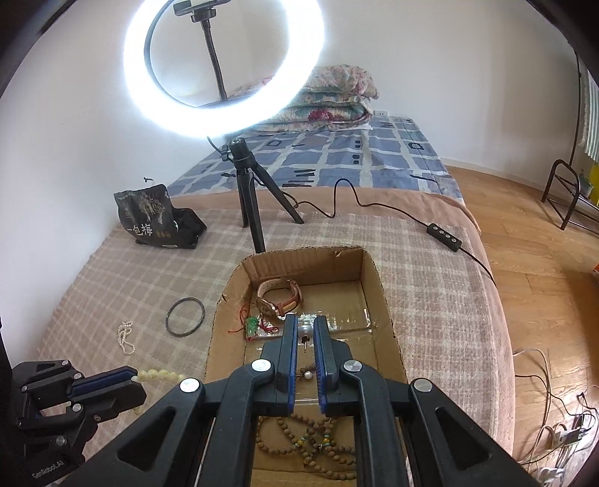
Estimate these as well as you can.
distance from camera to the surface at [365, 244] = 36.7 centimeters
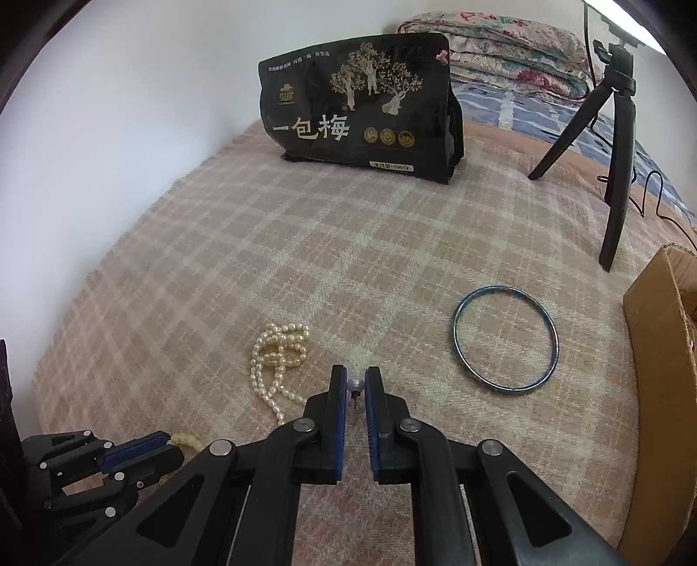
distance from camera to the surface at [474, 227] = 18.6 centimeters
